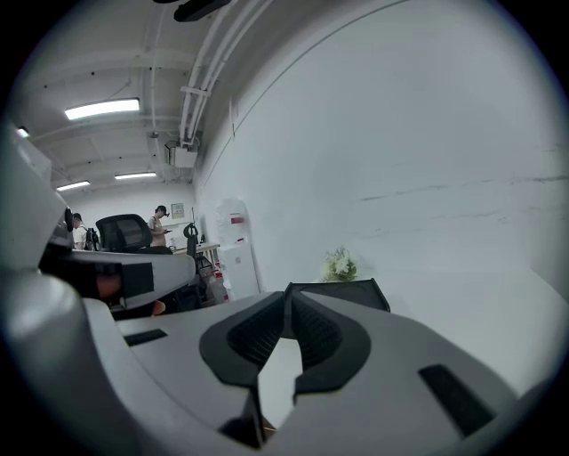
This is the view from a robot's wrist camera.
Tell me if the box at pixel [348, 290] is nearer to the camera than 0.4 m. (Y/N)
Y
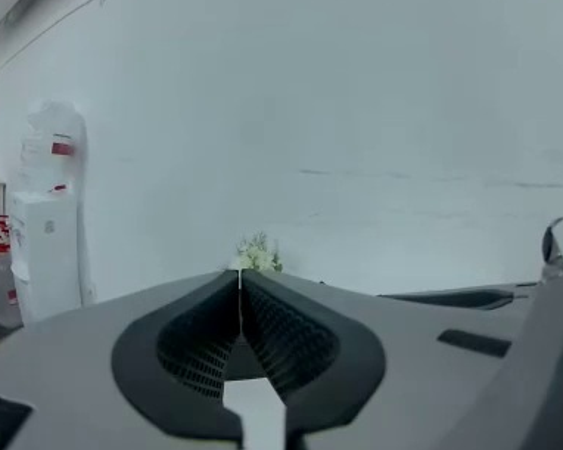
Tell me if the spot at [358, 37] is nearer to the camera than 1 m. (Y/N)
Y
